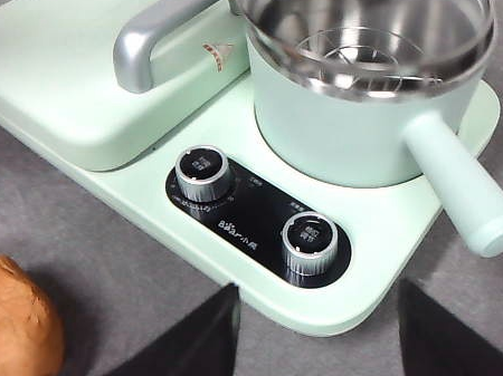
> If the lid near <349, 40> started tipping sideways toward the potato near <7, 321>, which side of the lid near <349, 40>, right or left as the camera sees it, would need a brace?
left
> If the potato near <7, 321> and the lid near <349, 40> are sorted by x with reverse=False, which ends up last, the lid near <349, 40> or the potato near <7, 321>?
the lid
